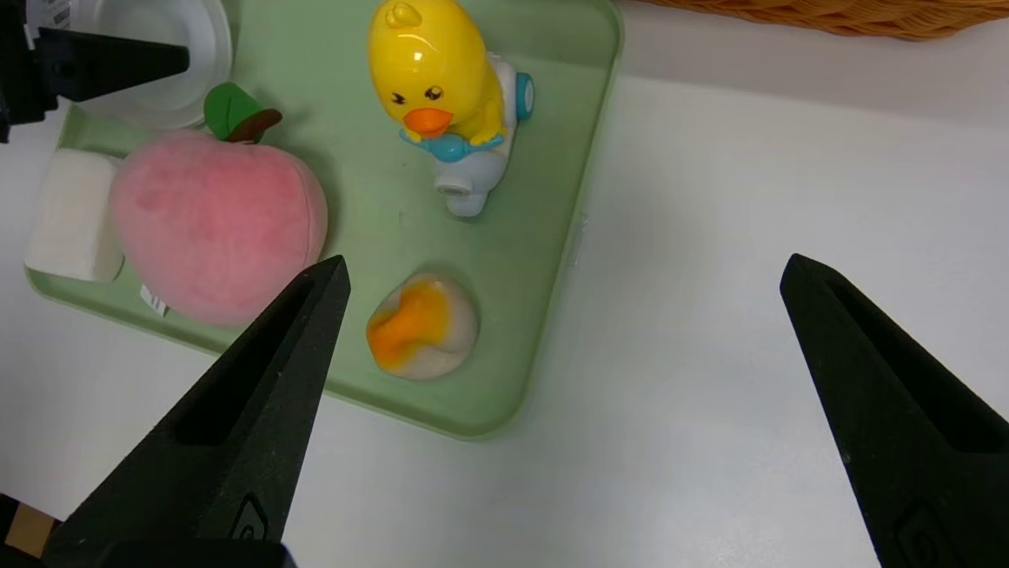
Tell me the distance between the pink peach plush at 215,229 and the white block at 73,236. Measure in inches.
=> 6.6
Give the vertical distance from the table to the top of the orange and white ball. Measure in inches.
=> 2.0
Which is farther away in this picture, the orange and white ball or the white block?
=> white block
